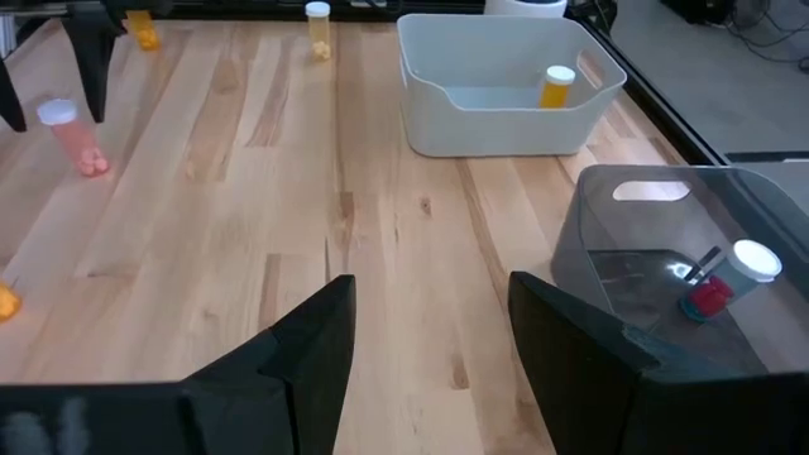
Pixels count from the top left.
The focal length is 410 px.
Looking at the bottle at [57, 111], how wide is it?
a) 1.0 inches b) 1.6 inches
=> a) 1.0 inches
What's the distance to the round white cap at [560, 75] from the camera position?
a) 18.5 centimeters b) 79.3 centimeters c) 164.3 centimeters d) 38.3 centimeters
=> d) 38.3 centimeters
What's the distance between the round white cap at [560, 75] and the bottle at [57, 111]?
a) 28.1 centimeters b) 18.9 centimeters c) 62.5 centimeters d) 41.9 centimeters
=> d) 41.9 centimeters
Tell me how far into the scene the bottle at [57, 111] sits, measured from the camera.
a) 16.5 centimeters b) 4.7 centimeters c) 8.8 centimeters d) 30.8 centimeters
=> d) 30.8 centimeters
